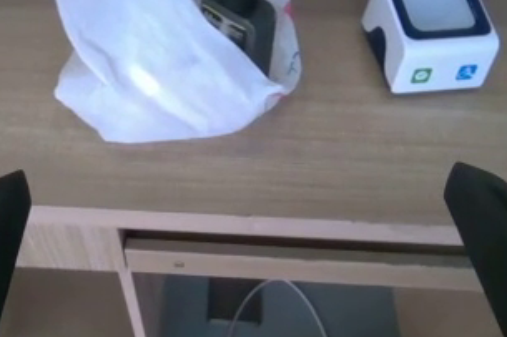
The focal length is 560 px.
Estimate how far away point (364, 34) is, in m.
0.573
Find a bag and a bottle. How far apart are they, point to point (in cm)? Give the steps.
Bag: at (160, 82), depth ≈ 45.2 cm
Bottle: at (238, 10), depth ≈ 44.2 cm
Difference in the image plane ≈ 8.3 cm
Depth difference = 45.2 - 44.2 = 1.0 cm
Total distance = √(difference in the image plane² + depth difference²) = √(8.3² + 1.0²) = 8.4 cm
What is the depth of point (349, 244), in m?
0.532
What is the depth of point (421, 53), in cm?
48.7
